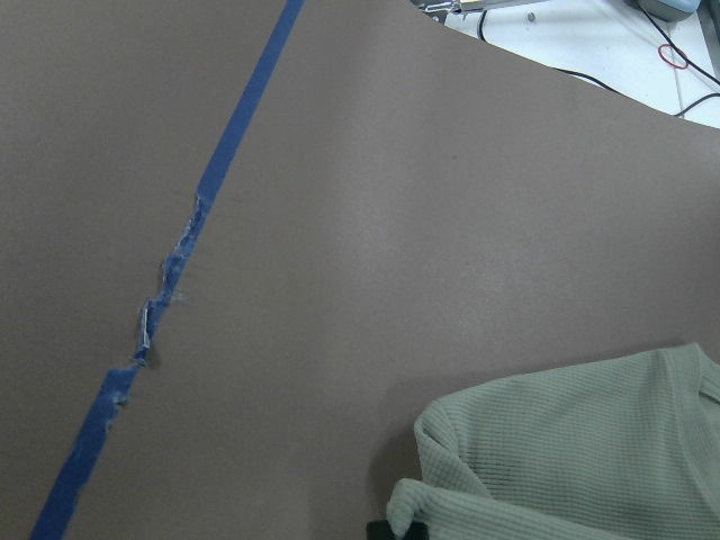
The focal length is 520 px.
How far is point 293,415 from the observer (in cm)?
21.5

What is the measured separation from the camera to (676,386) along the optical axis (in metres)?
0.270

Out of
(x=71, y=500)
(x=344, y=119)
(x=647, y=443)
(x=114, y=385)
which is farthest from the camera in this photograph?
(x=344, y=119)

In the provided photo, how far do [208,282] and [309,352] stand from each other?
2.14 inches

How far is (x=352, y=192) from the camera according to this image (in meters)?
0.276

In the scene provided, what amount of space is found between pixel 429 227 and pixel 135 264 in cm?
14.5

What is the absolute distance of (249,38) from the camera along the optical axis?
309mm

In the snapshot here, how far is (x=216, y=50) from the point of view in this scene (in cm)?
29.8

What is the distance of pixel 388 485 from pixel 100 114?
22.1cm

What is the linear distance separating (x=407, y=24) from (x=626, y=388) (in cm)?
26.4

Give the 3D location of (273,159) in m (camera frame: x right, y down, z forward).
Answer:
(-0.045, -0.059, 0.273)

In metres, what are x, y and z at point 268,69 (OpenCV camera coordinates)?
(-0.053, -0.118, 0.302)

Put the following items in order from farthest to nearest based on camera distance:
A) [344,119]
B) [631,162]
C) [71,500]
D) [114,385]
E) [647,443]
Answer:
[631,162] > [344,119] > [647,443] > [114,385] > [71,500]

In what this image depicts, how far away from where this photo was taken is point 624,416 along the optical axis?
0.255 meters

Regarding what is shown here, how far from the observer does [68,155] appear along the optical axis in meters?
0.243

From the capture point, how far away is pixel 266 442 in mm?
208

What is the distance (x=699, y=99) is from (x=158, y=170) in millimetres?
622

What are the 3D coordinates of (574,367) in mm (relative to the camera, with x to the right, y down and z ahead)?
(105, 47, 258)

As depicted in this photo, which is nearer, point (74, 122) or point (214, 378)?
point (214, 378)

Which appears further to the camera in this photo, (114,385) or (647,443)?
(647,443)

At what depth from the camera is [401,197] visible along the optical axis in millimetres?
283

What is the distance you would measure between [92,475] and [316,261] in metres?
0.126

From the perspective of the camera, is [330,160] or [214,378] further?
[330,160]
